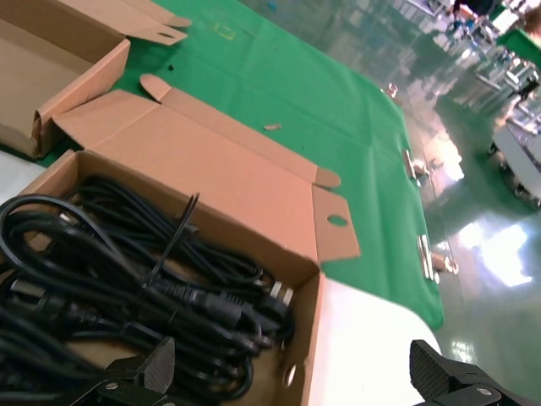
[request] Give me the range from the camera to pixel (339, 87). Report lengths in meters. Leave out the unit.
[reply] 0.708
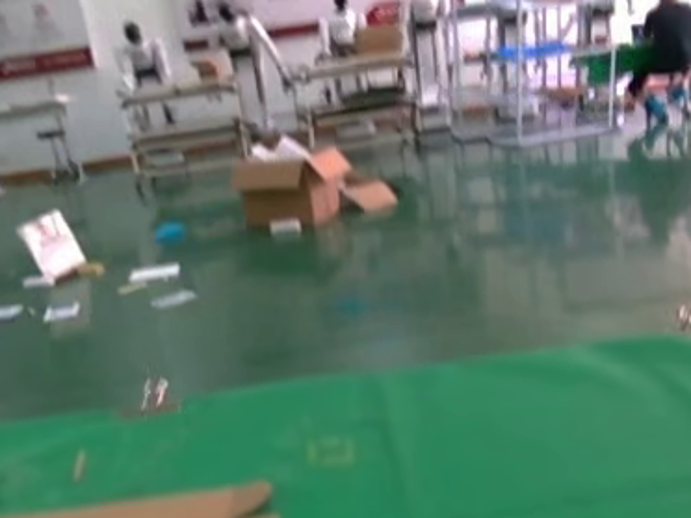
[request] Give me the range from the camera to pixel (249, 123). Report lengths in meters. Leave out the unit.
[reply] 7.006
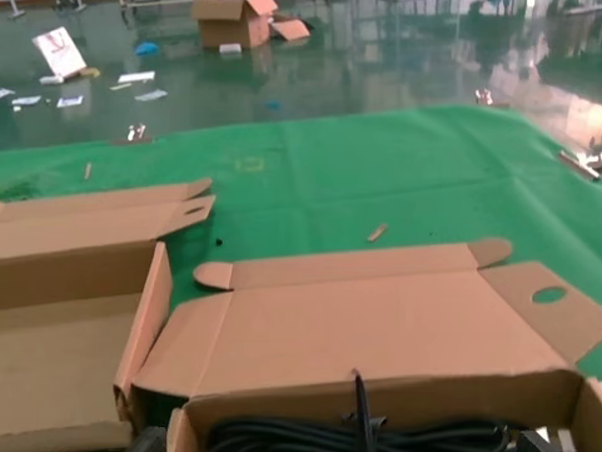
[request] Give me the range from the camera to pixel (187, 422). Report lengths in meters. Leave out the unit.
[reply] 0.294
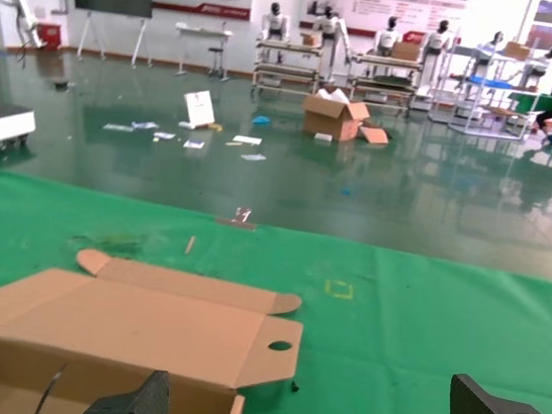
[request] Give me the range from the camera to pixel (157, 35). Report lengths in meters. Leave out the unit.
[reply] 7.031
